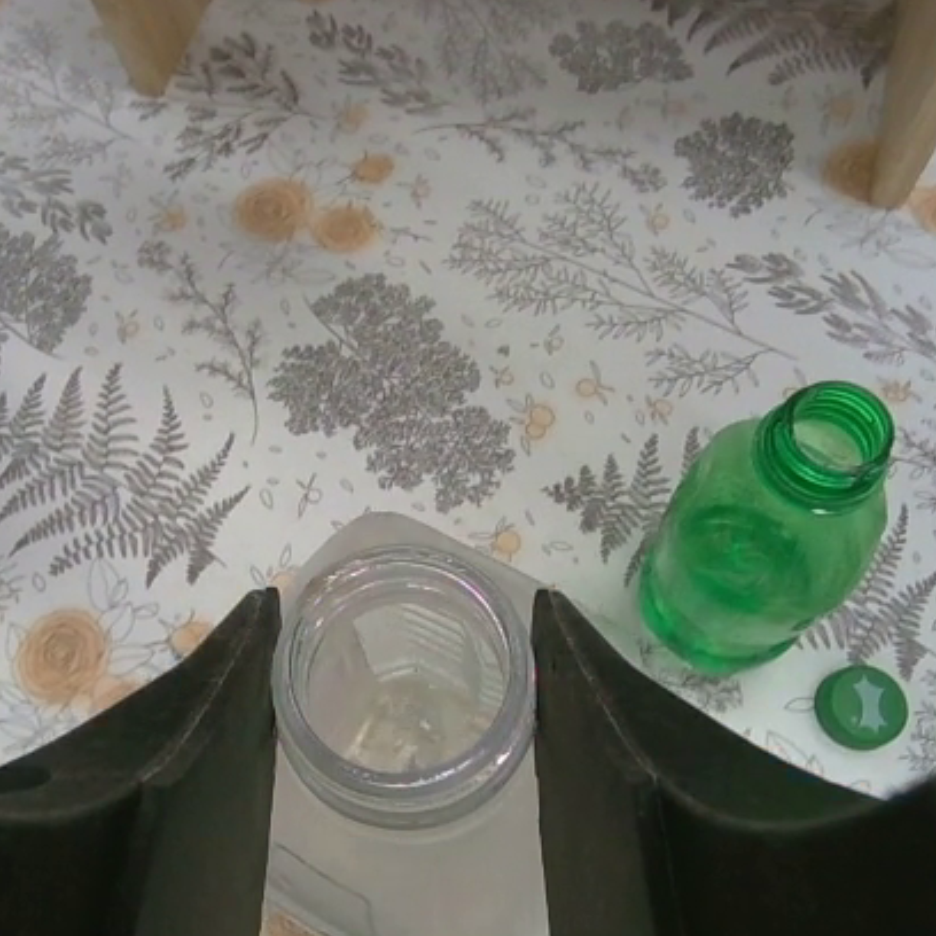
### teleop here, will the green cap located at 861,705 fit between the pads at 67 mm open? Write 1 for yes and 0 for no.
1

